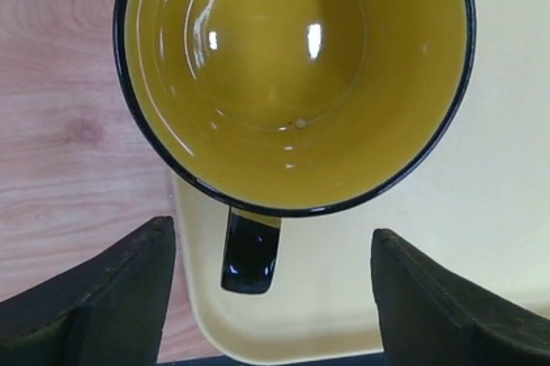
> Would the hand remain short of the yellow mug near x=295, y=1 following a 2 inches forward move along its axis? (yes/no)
Yes.
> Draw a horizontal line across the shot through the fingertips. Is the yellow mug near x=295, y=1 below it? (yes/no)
No.
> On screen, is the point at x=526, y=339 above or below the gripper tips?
Below.
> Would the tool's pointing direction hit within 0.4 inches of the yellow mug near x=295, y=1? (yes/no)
No.
